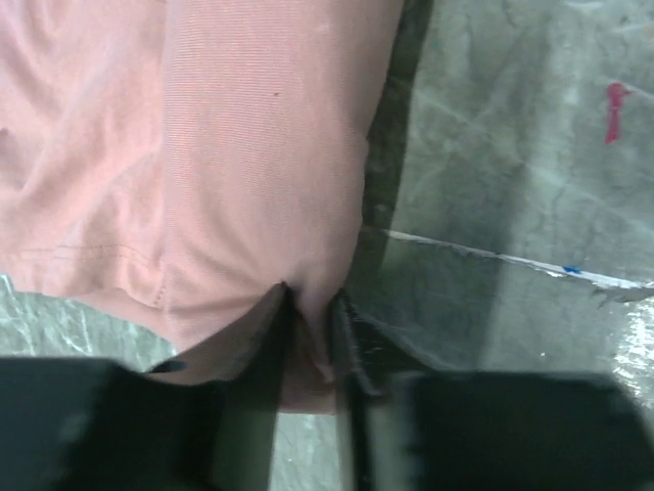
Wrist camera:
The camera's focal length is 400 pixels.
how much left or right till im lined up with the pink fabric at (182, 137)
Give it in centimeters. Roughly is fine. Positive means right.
-4
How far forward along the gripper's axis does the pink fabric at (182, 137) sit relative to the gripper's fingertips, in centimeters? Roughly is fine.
3
